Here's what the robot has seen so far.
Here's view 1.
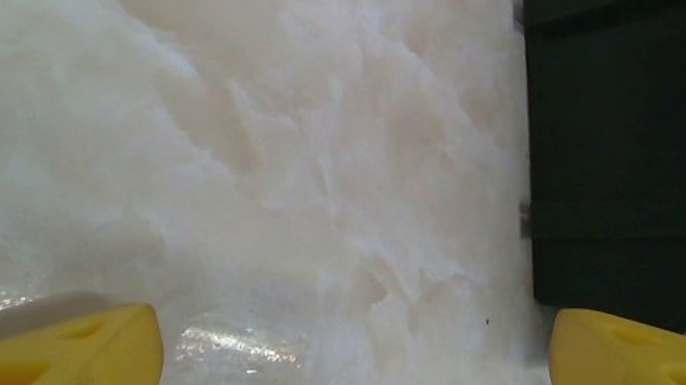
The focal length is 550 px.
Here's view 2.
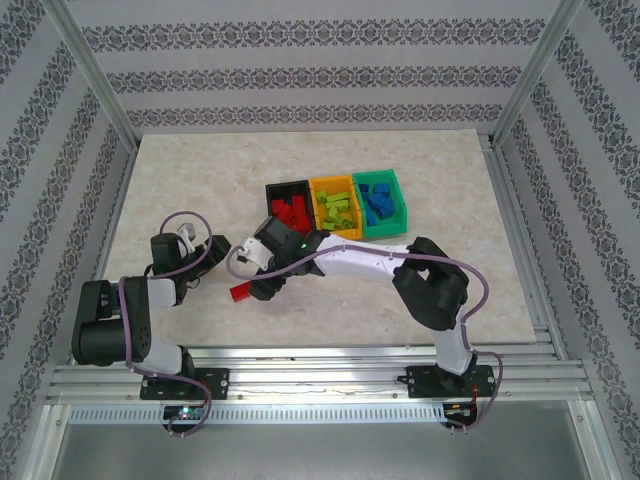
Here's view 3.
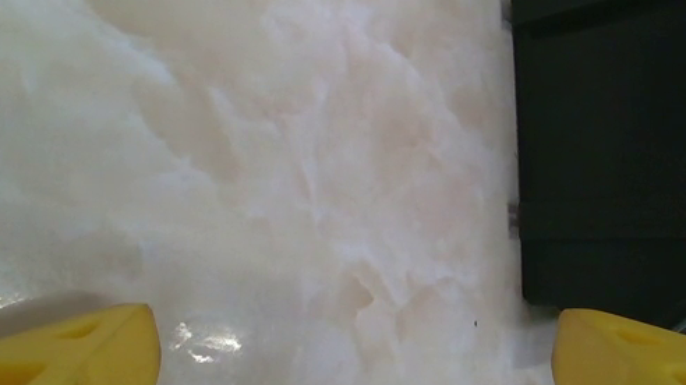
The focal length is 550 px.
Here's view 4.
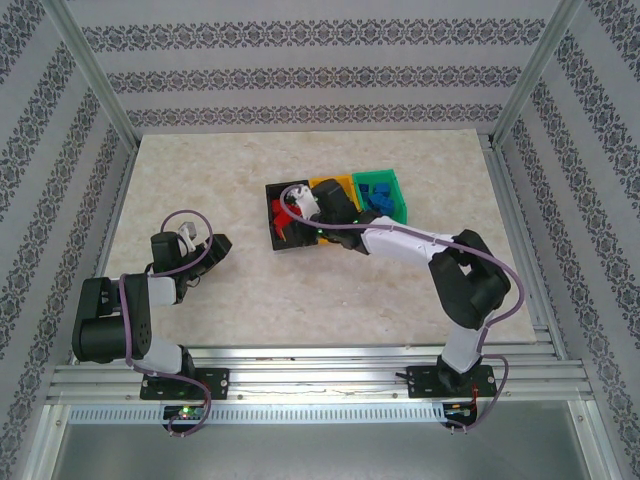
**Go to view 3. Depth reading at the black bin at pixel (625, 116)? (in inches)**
7.9

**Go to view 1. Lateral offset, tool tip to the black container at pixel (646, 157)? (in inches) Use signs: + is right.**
+4.1

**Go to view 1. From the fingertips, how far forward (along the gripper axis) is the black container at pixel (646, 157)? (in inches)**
4.1

